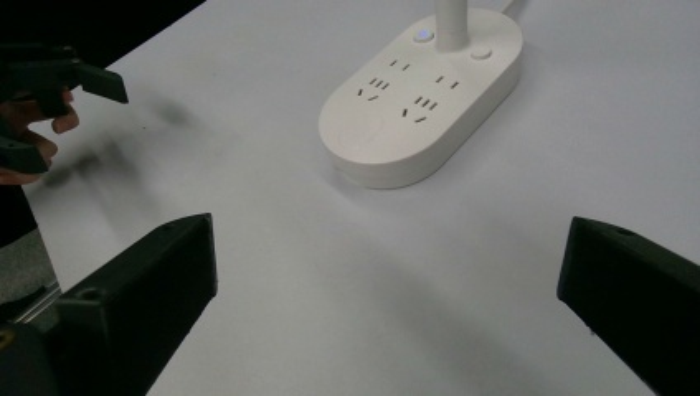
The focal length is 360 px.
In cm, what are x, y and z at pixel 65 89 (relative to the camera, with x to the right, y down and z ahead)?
(-24.9, -9.4, 31.1)

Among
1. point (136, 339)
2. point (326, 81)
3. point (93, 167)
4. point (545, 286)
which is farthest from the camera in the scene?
point (93, 167)

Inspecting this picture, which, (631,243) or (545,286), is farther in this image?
(545,286)

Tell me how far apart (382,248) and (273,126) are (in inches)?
6.40

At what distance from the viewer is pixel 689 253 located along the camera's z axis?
0.180 meters

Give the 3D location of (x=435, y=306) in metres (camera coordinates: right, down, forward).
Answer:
(0.048, 0.061, 0.201)

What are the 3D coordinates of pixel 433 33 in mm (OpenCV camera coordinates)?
(68, -132, 288)

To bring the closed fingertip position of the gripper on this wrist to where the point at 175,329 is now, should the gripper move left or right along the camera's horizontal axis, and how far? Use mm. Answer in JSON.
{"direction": "left", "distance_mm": 46}

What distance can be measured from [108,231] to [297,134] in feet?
0.603

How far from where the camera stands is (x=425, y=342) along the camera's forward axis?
0.192 metres

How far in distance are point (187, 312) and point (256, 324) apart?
0.511ft

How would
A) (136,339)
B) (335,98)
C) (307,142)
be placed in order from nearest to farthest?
(136,339), (335,98), (307,142)

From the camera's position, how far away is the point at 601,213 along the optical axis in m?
0.203

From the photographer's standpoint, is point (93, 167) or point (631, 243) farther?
point (93, 167)

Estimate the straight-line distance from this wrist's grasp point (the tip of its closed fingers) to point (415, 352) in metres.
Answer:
0.112

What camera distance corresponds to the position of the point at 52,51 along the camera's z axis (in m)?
0.303

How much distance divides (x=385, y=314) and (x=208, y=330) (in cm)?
11.5

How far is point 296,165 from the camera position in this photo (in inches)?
11.41

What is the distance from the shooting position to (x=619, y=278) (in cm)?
7.4

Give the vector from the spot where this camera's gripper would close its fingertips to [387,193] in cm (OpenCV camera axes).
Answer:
(1.8, -0.9, 13.9)

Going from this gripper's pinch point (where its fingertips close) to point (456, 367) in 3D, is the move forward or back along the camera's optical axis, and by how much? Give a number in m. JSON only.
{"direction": "forward", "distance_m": 0.069}

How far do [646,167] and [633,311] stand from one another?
0.187 meters

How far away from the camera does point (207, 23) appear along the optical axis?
0.479 metres

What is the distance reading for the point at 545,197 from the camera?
21.8cm

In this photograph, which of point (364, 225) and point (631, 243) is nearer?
point (631, 243)

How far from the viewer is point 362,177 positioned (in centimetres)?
24.7

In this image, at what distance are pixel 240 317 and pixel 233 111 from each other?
20.9 centimetres
